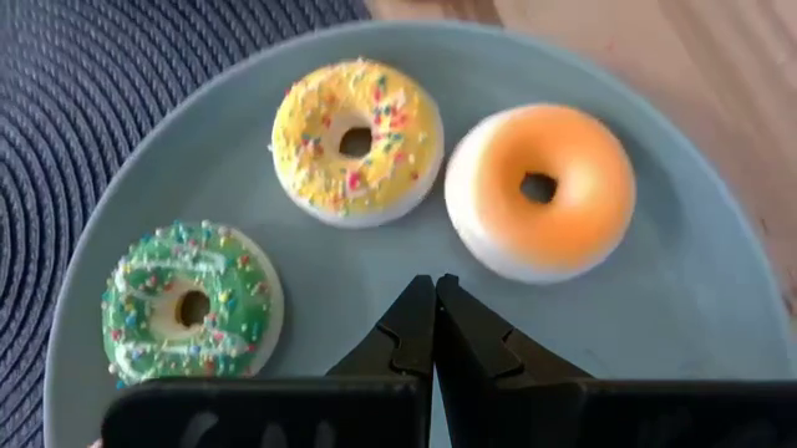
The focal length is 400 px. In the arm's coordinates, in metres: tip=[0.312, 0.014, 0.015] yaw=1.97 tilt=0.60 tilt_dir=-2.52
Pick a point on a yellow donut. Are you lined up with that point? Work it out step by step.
Yellow donut: at (355, 192)
Spot straight below the gripper: (441, 300)
Offset right in the picture ≈ -0.021 m
Offset up in the picture ≈ 0.027 m
Picture right, in the arm's axes = (cos(yaw), sin(yaw)) = (cos(1.97), sin(1.97)) = (-0.389, 0.921)
Picture up, in the arm's axes = (-sin(yaw), cos(yaw)) = (-0.921, -0.389)
Move = offset right × picture right + offset up × picture up = -0.021 × (-0.389, 0.921) + 0.027 × (-0.921, -0.389) = (-0.017, -0.030) m
New position = tip + move = (0.312, 0.014) + (-0.017, -0.030) = (0.295, -0.016) m
Distance to move = √((-0.017)² + (-0.030)²) = 0.034 m
Lined up (within 0.02 m)? 0.034 ≥ 0.02, so no
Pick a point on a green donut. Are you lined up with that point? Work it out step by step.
Green donut: at (192, 298)
Spot straight below the gripper: (441, 300)
Offset right in the picture ≈ -0.071 m
Offset up in the picture ≈ 0.001 m
Picture right, in the arm's axes = (cos(yaw), sin(yaw)) = (cos(1.97), sin(1.97)) = (-0.389, 0.921)
Picture up, in the arm's axes = (-sin(yaw), cos(yaw)) = (-0.921, -0.389)
Move = offset right × picture right + offset up × picture up = -0.071 × (-0.389, 0.921) + 0.001 × (-0.921, -0.389) = (0.027, -0.066) m
New position = tip + move = (0.312, 0.014) + (0.027, -0.066) = (0.339, -0.052) m
Distance to move = √(0.027² + (-0.066)²) = 0.071 m
Lined up (within 0.02 m)? 0.071 ≥ 0.02, so no
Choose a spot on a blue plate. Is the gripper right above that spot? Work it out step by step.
Blue plate: at (674, 312)
Spot straight below the gripper: (441, 300)
Offset right in the picture ≈ 0.064 m
Offset up in the picture ≈ -0.004 m
Picture right, in the arm's axes = (cos(yaw), sin(yaw)) = (cos(1.97), sin(1.97)) = (-0.389, 0.921)
Picture up, in the arm's axes = (-sin(yaw), cos(yaw)) = (-0.921, -0.389)
Move = offset right × picture right + offset up × picture up = 0.064 × (-0.389, 0.921) + (-0.004) × (-0.921, -0.389) = (-0.021, 0.061) m
New position = tip + move = (0.312, 0.014) + (-0.021, 0.061) = (0.291, 0.075) m
Distance to move = √((-0.021)² + 0.061²) = 0.065 m
Lined up (within 0.02 m)? 0.065 ≥ 0.02, so no
